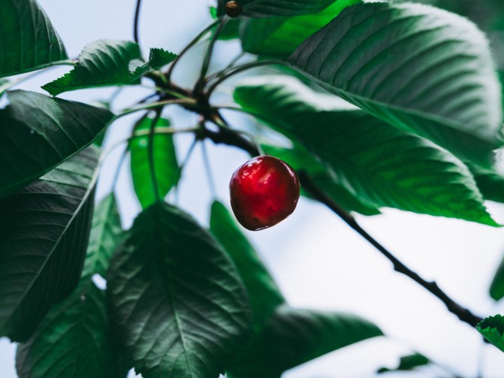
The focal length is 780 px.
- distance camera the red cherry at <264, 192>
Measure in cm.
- 23.0 centimeters.
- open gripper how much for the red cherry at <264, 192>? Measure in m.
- That'd be about 0.021 meters.
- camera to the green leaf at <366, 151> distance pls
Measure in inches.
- Depth: 9.8 inches.
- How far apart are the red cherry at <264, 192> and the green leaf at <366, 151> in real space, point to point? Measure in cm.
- About 4.1 centimeters.
